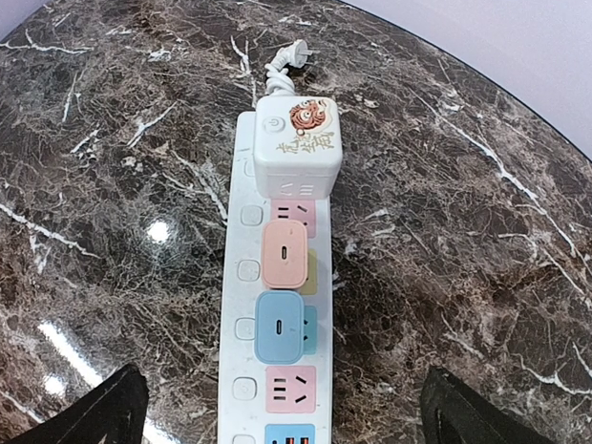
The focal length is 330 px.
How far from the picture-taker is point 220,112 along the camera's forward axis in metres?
0.316

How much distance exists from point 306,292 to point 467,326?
0.504ft

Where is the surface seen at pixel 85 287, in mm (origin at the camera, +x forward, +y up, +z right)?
(242, -58, -184)

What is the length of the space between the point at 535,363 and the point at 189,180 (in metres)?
0.378

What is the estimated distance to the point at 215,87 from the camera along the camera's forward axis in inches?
12.92

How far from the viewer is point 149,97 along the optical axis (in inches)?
12.56

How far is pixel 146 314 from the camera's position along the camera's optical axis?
240 mm

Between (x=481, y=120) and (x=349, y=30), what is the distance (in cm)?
20.6

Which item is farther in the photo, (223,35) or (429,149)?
(223,35)

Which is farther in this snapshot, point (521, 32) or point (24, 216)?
point (521, 32)

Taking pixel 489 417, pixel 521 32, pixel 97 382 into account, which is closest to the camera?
pixel 489 417

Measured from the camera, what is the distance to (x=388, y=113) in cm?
33.0

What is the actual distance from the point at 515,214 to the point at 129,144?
0.410 m

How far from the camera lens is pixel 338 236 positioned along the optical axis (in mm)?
276

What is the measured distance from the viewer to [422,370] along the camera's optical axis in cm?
23.8

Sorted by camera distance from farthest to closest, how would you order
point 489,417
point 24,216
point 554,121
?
point 554,121
point 24,216
point 489,417

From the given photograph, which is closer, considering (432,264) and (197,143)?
(432,264)

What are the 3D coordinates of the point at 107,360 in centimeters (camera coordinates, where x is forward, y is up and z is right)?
(22.2, -11.4, -15.4)

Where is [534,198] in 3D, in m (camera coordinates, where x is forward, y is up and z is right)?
(0.309, 0.028, 0.275)

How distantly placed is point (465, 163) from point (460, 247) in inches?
3.81

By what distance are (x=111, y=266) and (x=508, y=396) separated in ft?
1.244

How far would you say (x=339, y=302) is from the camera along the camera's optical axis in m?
0.256

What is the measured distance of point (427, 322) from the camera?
253 millimetres
